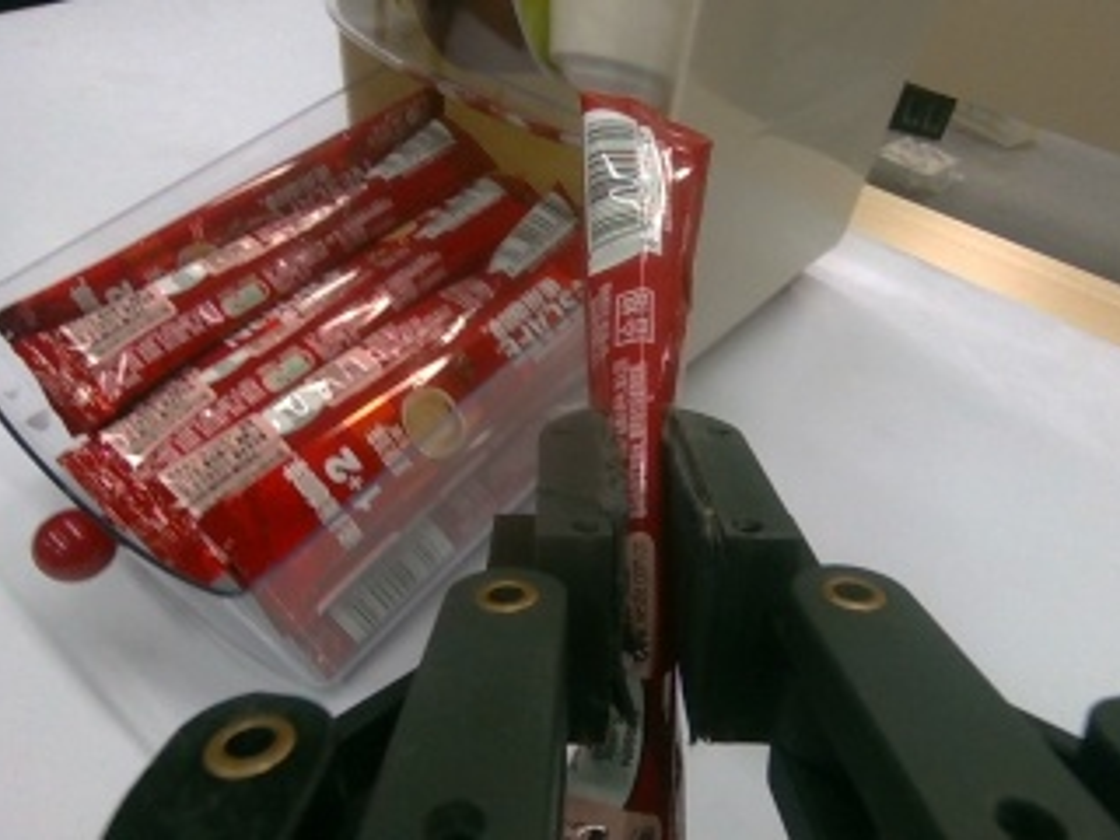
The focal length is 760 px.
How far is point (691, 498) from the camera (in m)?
0.082
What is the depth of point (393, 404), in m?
0.171
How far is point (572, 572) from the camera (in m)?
0.075
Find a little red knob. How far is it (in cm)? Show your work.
Location: (71, 540)
Opposite edges: (45, 521), (97, 573)
Apparent size = √((97 − 45)² + (573 − 521)²) = 74 px
True size ≈ 1.6 cm
Distance from the camera = focal length × true size ÷ apparent size = 760 × 1.6 ÷ 74 = 16.4 cm
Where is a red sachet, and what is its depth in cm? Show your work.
Location: (320, 176)
Opposite edges: (5, 337), (440, 112)
Apparent size = √((440 − 5)² + (337 − 112)²) = 490 px
True size ≈ 14.6 cm
Distance from the camera = focal length × true size ÷ apparent size = 760 × 14.6 ÷ 490 = 22.6 cm
